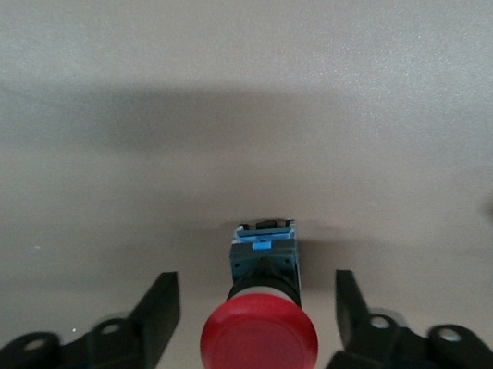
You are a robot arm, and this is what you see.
Operator: So how far away from us is the red button at pixel (261, 340) in this picture (m)? No need to be exact.
Robot: 0.11 meters
